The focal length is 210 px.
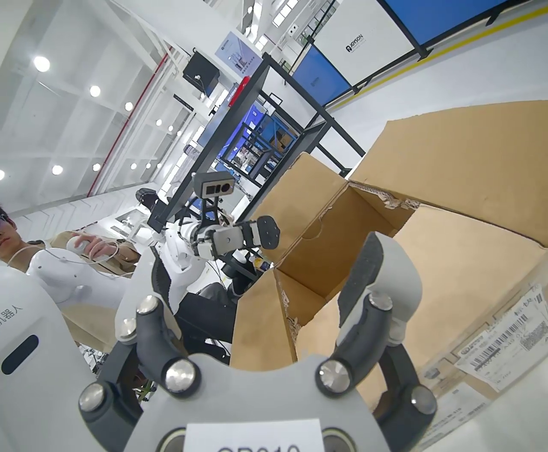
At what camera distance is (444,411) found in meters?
0.180

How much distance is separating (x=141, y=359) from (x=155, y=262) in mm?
45

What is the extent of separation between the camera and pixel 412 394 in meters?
0.063

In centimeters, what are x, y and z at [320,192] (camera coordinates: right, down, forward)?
(10.3, -6.4, 42.1)

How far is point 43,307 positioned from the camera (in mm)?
335

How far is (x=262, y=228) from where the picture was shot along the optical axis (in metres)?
0.360

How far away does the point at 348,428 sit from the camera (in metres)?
0.049

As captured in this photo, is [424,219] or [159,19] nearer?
[424,219]

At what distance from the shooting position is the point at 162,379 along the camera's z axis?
5.8 cm

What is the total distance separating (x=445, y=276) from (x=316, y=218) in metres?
0.265

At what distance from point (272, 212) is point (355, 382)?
1.391 feet

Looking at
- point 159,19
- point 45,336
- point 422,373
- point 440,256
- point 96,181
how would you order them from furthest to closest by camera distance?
point 96,181, point 159,19, point 45,336, point 440,256, point 422,373

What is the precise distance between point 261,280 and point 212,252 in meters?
0.153

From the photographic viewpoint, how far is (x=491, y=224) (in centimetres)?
15.4

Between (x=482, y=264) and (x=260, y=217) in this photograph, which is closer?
(x=482, y=264)

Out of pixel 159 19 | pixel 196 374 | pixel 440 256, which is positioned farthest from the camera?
pixel 159 19

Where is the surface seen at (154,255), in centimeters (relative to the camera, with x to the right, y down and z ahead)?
(-5.8, 1.6, 10.4)

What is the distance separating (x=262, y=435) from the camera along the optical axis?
47 millimetres

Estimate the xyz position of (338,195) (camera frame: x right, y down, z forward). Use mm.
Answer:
(135, -57, 405)

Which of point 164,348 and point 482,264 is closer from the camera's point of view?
point 164,348

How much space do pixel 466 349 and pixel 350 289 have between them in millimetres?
135

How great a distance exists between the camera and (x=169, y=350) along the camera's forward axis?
0.066 meters

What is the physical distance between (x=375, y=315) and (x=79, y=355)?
0.544m
